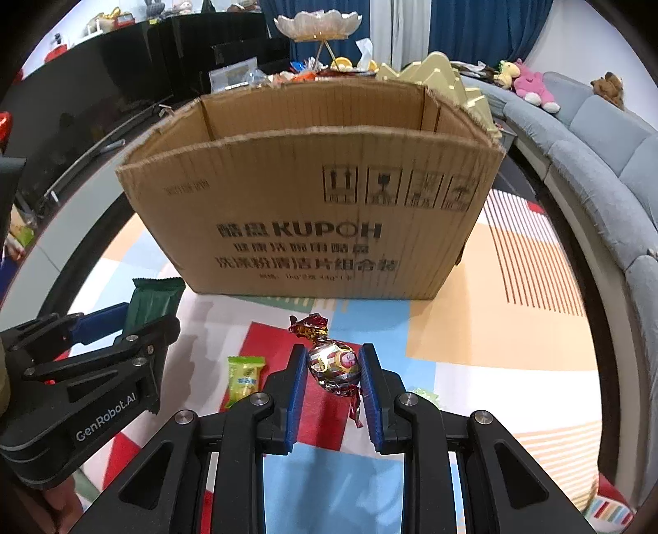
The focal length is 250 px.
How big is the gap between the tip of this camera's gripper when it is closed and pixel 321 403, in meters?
0.067

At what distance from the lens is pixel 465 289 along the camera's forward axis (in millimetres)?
224

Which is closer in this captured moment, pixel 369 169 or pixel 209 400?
pixel 369 169

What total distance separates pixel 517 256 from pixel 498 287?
68 millimetres

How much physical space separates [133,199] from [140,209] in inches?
0.41

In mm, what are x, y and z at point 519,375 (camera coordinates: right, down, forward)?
(166, 82, 169)

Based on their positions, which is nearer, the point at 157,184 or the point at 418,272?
the point at 157,184

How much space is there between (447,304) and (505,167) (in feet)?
1.273

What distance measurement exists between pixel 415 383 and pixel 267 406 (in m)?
0.137

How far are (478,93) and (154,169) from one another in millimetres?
376

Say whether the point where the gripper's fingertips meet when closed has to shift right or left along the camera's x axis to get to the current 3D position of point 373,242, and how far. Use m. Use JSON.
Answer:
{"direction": "right", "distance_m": 0.024}

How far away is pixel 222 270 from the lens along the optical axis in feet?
0.620

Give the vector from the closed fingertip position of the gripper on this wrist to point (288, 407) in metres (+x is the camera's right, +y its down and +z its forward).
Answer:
(-0.016, 0.006, -0.052)

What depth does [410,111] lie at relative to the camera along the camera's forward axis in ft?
0.645

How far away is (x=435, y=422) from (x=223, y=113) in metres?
0.294

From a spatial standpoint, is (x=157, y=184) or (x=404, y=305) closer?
(x=157, y=184)

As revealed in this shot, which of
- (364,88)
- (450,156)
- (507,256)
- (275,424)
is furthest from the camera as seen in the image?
(507,256)

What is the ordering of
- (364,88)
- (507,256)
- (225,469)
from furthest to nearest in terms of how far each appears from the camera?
(507,256)
(364,88)
(225,469)

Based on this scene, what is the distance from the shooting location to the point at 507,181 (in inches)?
13.84

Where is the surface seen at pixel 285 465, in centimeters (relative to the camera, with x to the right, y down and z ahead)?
(-3.4, 12.9, 14.3)

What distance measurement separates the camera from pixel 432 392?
0.171 m

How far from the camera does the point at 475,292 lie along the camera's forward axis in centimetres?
22.1

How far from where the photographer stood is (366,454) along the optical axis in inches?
5.80

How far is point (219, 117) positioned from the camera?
20.3cm

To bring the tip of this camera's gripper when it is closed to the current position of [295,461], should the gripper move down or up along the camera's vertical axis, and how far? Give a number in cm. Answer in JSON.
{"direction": "down", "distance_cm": 9.0}

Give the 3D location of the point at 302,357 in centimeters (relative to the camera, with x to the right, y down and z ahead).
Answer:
(-1.3, 3.4, 10.9)

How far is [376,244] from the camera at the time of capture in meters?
0.156
